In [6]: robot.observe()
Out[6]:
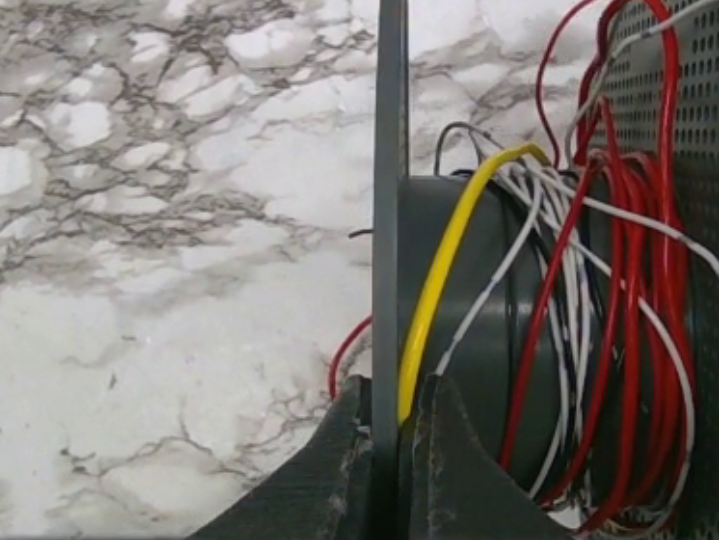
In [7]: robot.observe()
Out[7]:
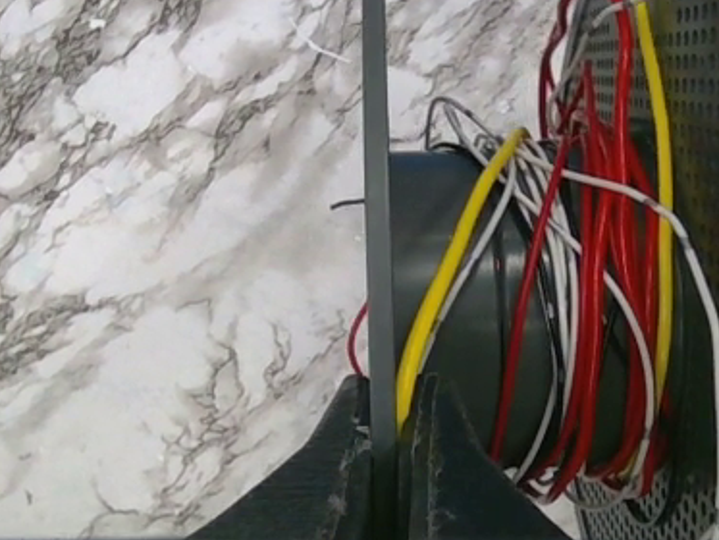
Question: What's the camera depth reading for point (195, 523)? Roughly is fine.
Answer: Approximately 405 mm.

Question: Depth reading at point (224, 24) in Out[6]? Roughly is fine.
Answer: Estimated at 390 mm.

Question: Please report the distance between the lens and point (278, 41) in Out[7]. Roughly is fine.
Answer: About 439 mm from the camera.

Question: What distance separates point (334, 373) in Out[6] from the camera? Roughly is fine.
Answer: 354 mm from the camera.

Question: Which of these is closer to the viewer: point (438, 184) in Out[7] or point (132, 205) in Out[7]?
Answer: Point (438, 184) in Out[7] is in front.

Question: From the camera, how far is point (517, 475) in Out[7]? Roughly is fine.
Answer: The depth is 168 mm.

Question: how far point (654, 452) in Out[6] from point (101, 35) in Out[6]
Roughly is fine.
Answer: It comes to 334 mm.

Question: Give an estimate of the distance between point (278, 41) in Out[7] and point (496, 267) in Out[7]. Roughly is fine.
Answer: About 306 mm, straight-line.

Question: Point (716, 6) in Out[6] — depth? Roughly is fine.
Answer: I'd estimate 149 mm.

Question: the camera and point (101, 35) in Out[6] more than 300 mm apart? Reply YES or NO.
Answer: YES

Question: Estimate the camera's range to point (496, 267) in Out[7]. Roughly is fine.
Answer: The camera is 164 mm from point (496, 267) in Out[7].

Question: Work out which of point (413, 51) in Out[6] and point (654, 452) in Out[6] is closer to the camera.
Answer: Closer: point (654, 452) in Out[6]

